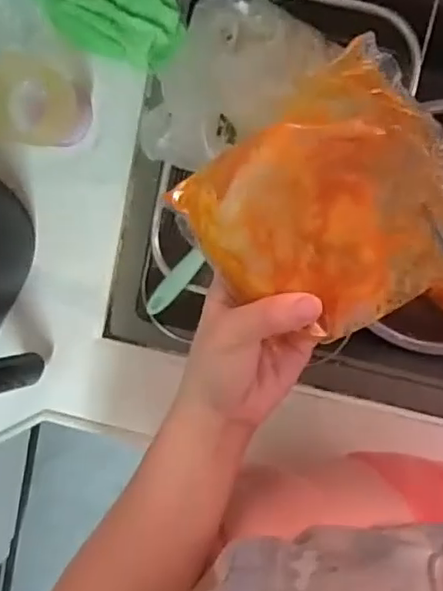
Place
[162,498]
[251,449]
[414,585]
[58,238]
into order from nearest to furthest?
[414,585] → [162,498] → [251,449] → [58,238]

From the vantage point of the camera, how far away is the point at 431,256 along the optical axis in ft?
1.02

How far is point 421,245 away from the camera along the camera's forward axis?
31.3cm

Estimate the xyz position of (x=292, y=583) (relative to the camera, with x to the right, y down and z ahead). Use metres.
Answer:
(0.038, 0.148, 0.309)

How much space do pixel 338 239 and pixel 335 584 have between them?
181mm

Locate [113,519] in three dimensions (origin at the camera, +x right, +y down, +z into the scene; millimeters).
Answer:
(-66, 141, 392)

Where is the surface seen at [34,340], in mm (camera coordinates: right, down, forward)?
(-183, 45, 630)

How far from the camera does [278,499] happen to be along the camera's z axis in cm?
44.1

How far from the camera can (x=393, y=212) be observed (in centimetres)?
31.2

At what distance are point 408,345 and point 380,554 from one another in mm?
372

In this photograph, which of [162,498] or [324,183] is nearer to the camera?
[324,183]

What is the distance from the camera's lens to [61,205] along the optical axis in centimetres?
59.5

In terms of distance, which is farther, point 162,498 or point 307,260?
point 162,498

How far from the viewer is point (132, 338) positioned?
0.61 metres

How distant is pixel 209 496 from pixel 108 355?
0.864ft

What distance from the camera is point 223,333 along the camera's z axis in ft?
1.16

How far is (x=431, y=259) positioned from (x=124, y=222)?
0.35 meters

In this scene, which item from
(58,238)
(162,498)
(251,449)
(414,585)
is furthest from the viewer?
(58,238)

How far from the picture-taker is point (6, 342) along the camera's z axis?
632 mm

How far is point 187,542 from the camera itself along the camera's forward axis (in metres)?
0.38

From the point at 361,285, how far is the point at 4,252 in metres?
0.37

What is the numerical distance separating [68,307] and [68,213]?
0.09 metres

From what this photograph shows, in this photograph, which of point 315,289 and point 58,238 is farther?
point 58,238
